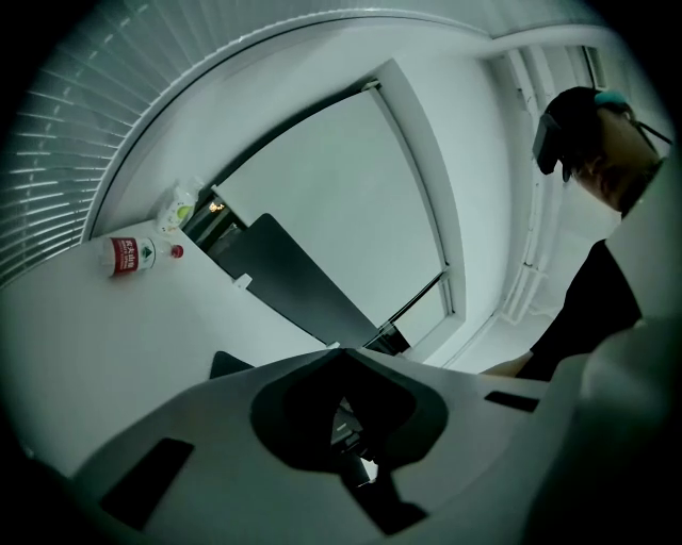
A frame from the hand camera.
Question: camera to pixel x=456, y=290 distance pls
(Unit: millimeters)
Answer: about 1327 mm

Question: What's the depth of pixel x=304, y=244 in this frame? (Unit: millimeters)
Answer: about 709 mm

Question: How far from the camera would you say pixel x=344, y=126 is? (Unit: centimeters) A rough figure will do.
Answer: about 54 cm

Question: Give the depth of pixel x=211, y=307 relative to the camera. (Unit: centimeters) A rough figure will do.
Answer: about 34 cm

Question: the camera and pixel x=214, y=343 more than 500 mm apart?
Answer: no

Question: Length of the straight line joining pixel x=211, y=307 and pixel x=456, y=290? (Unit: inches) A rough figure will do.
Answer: about 68 in

